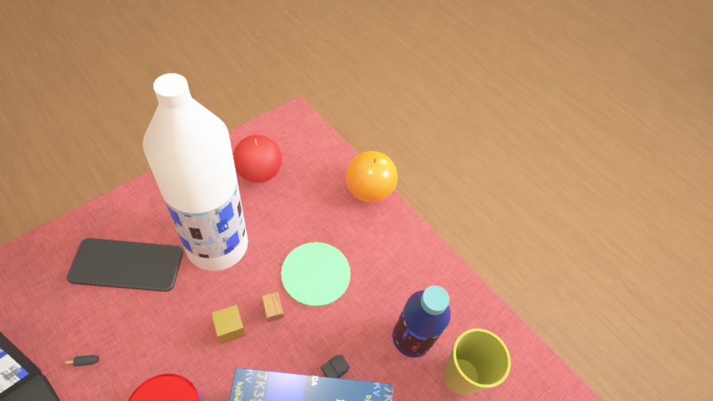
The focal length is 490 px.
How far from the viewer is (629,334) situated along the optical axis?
58.90 inches

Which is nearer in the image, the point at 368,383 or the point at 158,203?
the point at 368,383

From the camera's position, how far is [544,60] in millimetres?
2171

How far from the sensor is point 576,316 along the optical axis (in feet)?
4.961

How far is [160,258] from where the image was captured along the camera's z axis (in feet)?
2.248

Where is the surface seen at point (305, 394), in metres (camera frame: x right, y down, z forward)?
(-0.053, 0.202, 0.512)

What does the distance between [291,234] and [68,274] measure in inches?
11.92

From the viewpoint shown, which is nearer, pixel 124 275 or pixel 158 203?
pixel 124 275

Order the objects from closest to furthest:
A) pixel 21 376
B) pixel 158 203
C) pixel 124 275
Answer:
pixel 21 376 → pixel 124 275 → pixel 158 203

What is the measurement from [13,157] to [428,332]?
1.641 meters

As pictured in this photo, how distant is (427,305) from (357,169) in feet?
0.846

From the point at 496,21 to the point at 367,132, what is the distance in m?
0.961

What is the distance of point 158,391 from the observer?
1.860 feet

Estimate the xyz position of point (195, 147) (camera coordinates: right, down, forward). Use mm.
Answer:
(-161, -53, 490)

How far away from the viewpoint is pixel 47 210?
5.033ft

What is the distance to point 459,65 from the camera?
2.096 m

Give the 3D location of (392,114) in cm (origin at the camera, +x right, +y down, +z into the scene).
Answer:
(14.0, -33.4, 190.3)

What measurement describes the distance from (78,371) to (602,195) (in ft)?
5.654

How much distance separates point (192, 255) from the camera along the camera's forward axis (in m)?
0.666

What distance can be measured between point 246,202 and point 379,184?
209mm

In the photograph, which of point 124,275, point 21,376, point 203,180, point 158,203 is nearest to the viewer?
point 203,180

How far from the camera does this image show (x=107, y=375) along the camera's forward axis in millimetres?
603

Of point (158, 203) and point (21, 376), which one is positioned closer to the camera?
point (21, 376)
